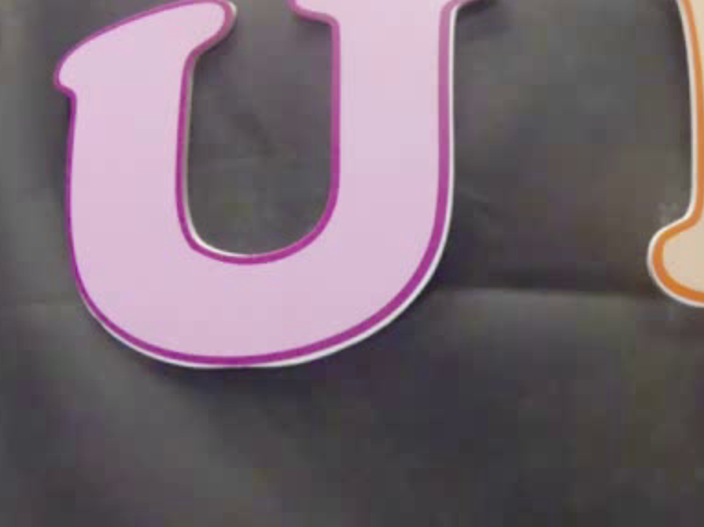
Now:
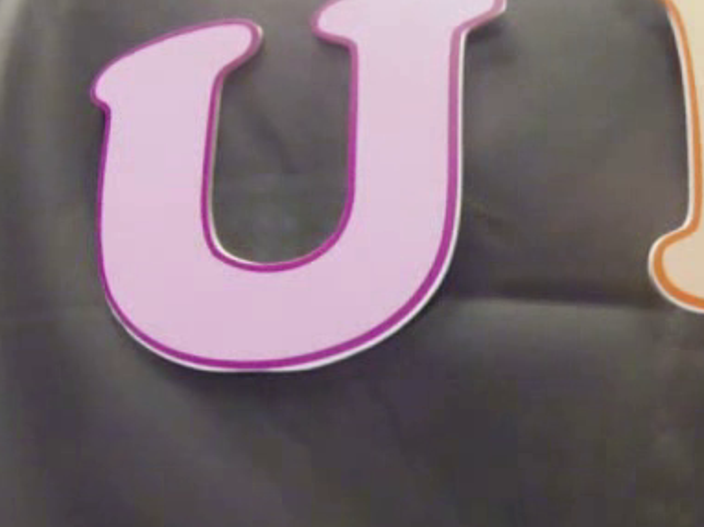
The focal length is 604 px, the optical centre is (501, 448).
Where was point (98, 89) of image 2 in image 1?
[62, 74]
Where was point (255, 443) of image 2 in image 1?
[241, 442]
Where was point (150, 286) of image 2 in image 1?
[124, 279]
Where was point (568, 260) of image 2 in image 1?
[566, 248]
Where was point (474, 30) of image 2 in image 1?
[465, 6]
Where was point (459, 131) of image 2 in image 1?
[449, 111]
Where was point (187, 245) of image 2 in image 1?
[162, 237]
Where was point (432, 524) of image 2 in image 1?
[426, 523]
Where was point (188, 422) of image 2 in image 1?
[171, 419]
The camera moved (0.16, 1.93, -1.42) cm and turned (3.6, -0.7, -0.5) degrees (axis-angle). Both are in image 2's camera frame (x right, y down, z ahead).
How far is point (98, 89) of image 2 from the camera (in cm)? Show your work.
Match in image 1: (62, 74)
Lens distortion: too large to triangulate
Estimated depth ≈ 28.6 cm
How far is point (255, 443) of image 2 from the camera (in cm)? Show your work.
Match in image 1: (241, 442)
Lens distortion: too large to triangulate
Estimated depth ≈ 34.9 cm
